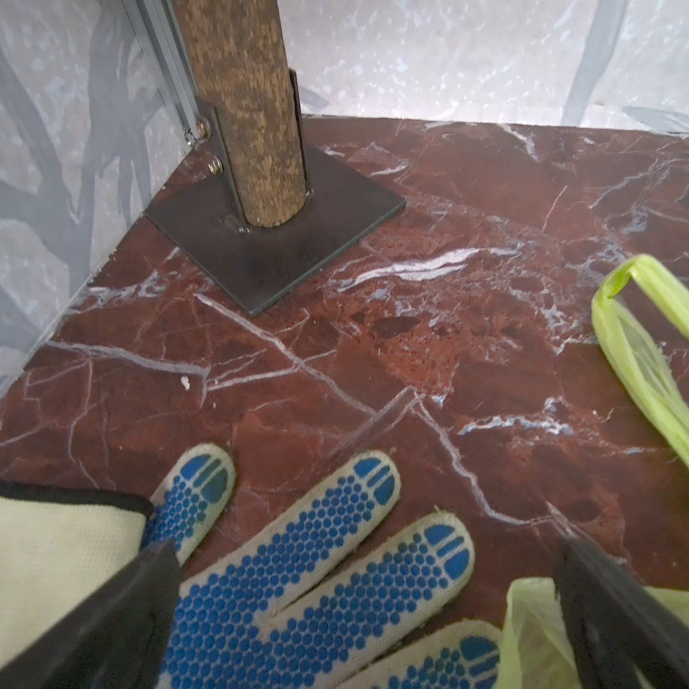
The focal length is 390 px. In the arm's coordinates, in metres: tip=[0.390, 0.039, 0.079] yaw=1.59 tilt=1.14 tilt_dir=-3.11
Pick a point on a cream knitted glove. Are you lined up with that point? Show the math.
Cream knitted glove: pixel (295, 588)
Where the gripper would land if lowered vertically: (372, 599)
Gap right in the image ≈ -0.030 m
Gap up in the image ≈ 0.004 m
Image right, in the arm's axes = (cos(yaw), sin(yaw)) = (cos(1.59), sin(1.59)) = (-0.019, 1.000)
Image up, in the arm's axes = (-sin(yaw), cos(yaw)) = (-1.000, -0.019)
Move = gap right × image right + gap up × image up = -0.030 × (-0.019, 1.000) + 0.004 × (-1.000, -0.019) = (-0.003, -0.030) m
Goal = tip + move = (0.390, 0.039) + (-0.003, -0.030) = (0.387, 0.009) m
Distance to move = √((-0.003)² + (-0.030)²) = 0.030 m
Lined up (within 0.02 m)? 0.030 ≥ 0.02, so no
